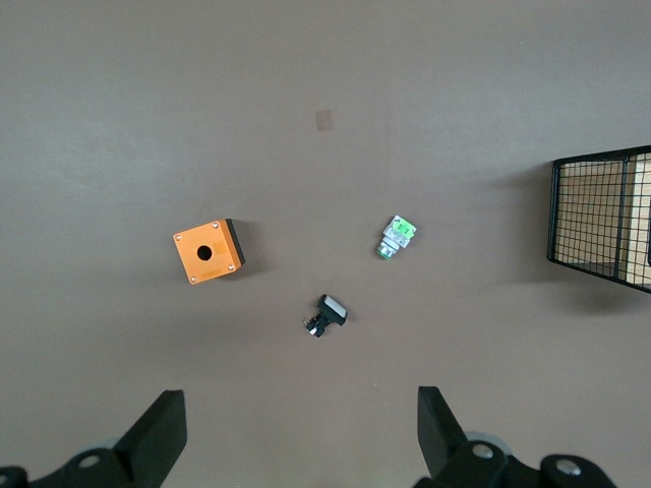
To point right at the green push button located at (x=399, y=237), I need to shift 0.115m right and 0.041m up.
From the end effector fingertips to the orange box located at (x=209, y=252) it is 0.439m.
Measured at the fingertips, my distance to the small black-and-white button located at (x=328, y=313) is 0.443m.
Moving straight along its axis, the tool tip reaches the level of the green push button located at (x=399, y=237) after 0.432m.
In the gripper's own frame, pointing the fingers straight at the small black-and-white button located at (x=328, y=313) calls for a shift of 0.009m right and 0.076m down.
